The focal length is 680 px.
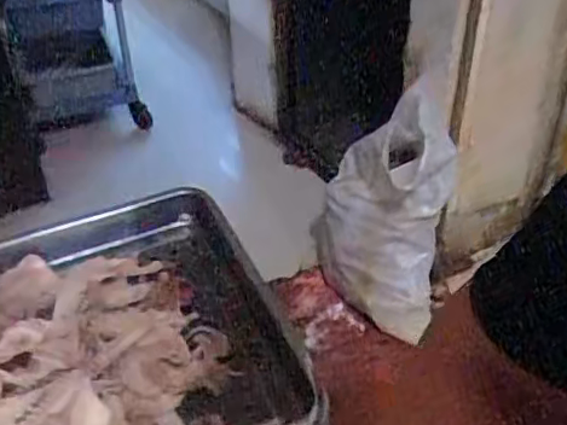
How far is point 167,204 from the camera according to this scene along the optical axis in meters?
0.870

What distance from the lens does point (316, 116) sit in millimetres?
1996

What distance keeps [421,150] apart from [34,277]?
0.934 m

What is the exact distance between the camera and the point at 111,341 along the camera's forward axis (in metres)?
0.675

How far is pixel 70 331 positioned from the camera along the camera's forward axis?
0.686 metres

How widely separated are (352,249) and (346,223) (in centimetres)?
6.6

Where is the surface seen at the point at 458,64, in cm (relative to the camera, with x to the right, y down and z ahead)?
(37.9, -32.1, 149.9)

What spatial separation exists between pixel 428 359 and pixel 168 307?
10.97 inches

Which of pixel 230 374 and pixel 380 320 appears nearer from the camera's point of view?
pixel 230 374

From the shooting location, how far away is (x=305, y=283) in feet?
6.263

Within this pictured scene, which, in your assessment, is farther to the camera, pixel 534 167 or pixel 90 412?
pixel 534 167

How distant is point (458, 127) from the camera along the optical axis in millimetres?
1593

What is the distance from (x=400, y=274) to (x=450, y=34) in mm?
586

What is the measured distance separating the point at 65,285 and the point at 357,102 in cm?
163.6

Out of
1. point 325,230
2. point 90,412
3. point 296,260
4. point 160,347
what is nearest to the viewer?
point 90,412

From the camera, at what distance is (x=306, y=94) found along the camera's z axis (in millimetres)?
1852

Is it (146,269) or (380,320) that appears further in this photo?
(380,320)

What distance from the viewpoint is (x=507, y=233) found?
1948mm

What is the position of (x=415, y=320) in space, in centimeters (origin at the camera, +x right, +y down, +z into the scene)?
(33.0, 27.1, 173.0)

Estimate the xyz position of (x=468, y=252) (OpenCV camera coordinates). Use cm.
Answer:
(50.6, 11.1, 189.6)

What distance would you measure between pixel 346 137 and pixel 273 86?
30.0 cm

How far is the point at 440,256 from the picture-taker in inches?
72.09

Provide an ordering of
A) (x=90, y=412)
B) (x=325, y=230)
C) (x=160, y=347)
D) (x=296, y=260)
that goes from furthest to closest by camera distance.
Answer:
(x=296, y=260), (x=325, y=230), (x=160, y=347), (x=90, y=412)
